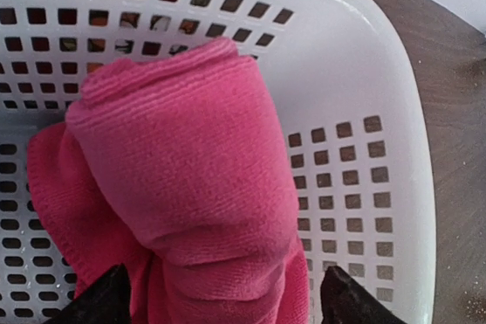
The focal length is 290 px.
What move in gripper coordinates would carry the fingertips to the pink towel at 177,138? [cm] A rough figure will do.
1 centimetre left / 5 centimetres up / 1 centimetre forward
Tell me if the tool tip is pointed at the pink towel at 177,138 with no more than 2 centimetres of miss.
no
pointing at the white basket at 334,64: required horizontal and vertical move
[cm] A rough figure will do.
4 centimetres right / 7 centimetres up
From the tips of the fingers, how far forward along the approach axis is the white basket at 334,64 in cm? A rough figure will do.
5 centimetres
